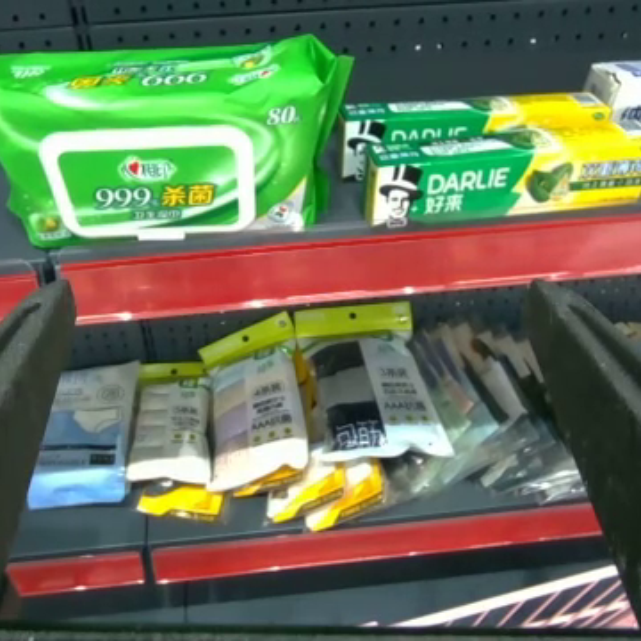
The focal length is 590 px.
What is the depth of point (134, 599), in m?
0.751
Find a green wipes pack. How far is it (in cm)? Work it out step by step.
Pixel: (155, 143)
Endpoints: (145, 49), (157, 238)
Span in pixels = sqrt((157 - 145)^2 + (238 - 49)^2) = 189 px
Physical span ≈ 10.9 cm
Depth = focal length * physical span / span in pixels = 590 * 10.9 / 189 = 34.0 cm
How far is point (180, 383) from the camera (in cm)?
80.1
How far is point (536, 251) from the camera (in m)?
0.408
